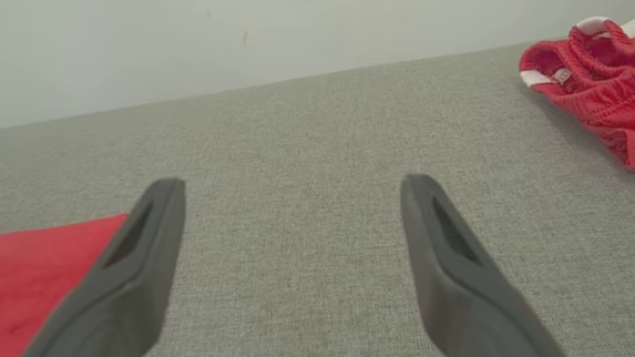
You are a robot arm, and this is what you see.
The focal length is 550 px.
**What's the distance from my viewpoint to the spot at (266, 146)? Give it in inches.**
~14.0 in.

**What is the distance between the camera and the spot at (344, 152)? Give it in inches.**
~13.1 in.

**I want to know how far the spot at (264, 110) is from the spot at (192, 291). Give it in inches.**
~7.6 in.

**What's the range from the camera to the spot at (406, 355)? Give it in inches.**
~8.1 in.

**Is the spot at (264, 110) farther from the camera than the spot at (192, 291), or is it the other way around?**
The spot at (264, 110).

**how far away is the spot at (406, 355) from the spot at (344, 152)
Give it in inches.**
~6.0 in.

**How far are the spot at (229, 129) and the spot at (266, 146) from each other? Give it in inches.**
~2.0 in.

